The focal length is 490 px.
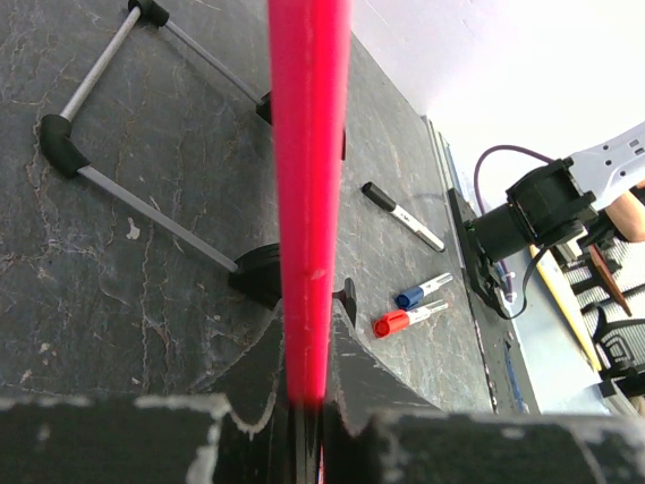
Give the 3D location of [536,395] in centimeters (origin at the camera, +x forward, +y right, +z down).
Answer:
(56.0, 24.4, 17.5)

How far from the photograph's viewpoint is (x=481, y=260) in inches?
24.69

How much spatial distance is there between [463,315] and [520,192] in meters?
0.193

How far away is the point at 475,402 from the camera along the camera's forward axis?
1.351 feet

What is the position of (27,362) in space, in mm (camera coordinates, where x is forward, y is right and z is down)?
(146, -89, 36)

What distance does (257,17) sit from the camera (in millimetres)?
439

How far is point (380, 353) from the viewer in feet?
1.061

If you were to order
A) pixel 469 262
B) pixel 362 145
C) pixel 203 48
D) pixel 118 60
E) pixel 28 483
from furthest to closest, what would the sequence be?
pixel 469 262
pixel 362 145
pixel 203 48
pixel 118 60
pixel 28 483

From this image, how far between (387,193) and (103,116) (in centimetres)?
31.6

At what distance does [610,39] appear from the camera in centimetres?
76.4

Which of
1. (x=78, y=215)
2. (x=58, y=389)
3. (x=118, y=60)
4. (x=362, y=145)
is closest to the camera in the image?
(x=58, y=389)

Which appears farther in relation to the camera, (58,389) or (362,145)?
(362,145)

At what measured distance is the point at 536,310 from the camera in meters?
0.793

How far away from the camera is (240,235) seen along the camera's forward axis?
264mm

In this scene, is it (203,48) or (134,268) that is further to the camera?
(203,48)

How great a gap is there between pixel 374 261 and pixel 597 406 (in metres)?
0.663

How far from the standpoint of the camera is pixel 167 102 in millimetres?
268

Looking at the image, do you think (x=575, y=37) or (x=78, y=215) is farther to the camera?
(x=575, y=37)

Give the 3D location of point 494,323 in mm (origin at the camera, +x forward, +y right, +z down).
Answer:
(565, 198, 94)

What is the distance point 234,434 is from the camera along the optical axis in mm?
42

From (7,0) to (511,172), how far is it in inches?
34.60

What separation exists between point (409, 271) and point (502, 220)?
0.779 feet

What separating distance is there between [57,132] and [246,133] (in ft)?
0.488
